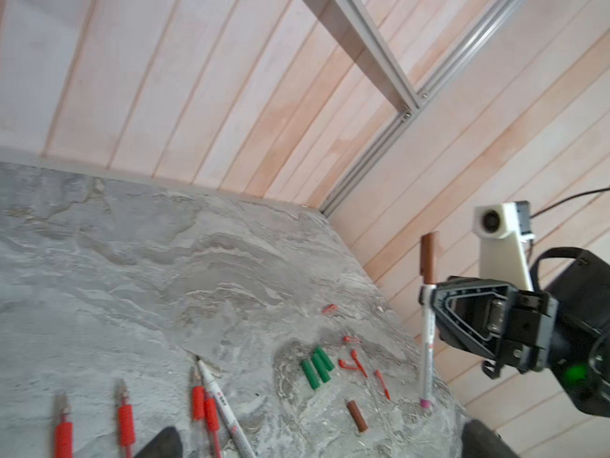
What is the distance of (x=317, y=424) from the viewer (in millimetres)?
390

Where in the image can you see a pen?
(425,353)

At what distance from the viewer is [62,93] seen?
40.2 cm

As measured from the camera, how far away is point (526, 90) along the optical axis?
712 millimetres

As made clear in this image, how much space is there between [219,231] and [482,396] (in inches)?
28.89

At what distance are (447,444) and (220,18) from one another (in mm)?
742

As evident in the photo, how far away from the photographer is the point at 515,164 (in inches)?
28.45

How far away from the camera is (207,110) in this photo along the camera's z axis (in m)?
0.530

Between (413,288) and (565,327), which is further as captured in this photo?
(413,288)

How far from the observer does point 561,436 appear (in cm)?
66.0

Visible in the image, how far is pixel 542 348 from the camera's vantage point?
0.802 feet

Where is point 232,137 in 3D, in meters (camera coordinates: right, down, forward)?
(-0.129, -0.152, 0.597)

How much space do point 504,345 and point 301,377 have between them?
269 mm

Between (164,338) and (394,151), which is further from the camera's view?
(394,151)

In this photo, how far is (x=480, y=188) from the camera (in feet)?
2.487

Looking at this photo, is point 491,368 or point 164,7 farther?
point 164,7

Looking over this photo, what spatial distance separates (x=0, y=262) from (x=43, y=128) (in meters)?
0.189

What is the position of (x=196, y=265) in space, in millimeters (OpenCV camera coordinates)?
(-150, 49, 448)
